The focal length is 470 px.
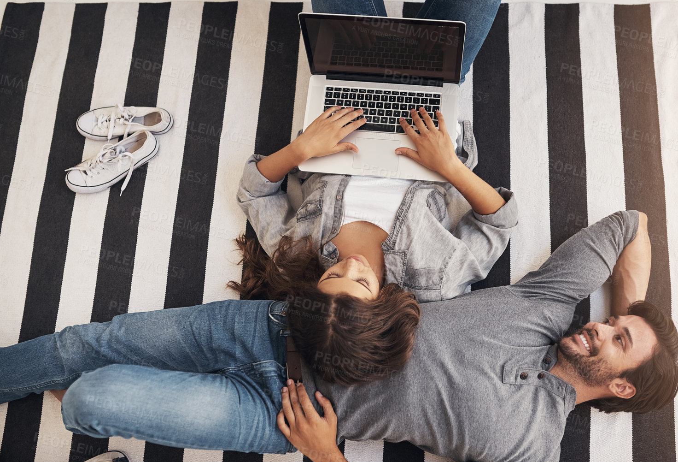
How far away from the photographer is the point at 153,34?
178 centimetres

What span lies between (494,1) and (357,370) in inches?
45.2

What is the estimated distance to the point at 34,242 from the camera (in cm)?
166

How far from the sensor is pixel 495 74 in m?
1.65

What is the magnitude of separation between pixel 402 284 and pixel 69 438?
1.16 metres

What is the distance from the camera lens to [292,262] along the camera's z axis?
1392 millimetres

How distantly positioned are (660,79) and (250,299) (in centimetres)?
159

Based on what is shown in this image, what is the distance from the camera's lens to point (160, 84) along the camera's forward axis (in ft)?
5.74

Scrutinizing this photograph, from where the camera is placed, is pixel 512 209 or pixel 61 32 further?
pixel 61 32

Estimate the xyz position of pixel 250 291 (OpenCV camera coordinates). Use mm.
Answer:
(-284, 193, 1539)

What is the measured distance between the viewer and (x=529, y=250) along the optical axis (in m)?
1.54

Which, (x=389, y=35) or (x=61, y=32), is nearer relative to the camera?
(x=389, y=35)

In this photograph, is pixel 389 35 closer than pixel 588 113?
Yes

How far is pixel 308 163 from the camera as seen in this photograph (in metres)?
1.43

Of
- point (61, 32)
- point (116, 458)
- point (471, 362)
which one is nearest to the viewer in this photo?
point (471, 362)

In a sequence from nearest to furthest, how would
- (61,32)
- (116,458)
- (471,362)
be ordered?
(471,362), (116,458), (61,32)

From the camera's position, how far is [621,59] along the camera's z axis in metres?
1.63

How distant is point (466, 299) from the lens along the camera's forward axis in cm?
133

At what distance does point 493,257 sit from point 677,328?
25.5 inches

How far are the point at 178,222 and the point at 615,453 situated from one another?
1572 mm

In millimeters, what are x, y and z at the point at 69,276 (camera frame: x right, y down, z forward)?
(-902, 152, 1633)

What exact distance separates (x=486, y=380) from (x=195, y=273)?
38.5 inches

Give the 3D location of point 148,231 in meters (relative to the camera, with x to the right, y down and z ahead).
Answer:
(-0.65, 0.00, 1.65)
